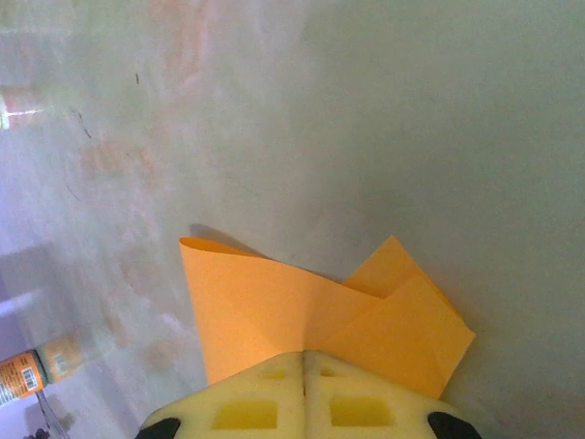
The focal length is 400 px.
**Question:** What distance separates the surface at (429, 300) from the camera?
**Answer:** 2.6 inches.

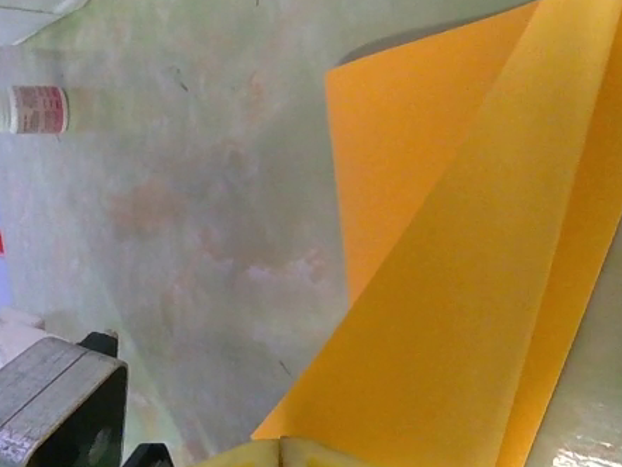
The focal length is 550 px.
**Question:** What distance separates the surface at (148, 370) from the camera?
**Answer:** 11.0 inches.

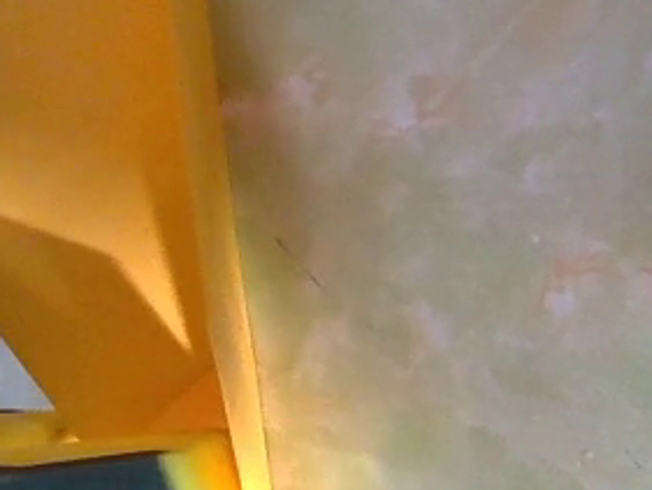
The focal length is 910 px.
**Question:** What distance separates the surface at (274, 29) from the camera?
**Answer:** 7.2 inches.

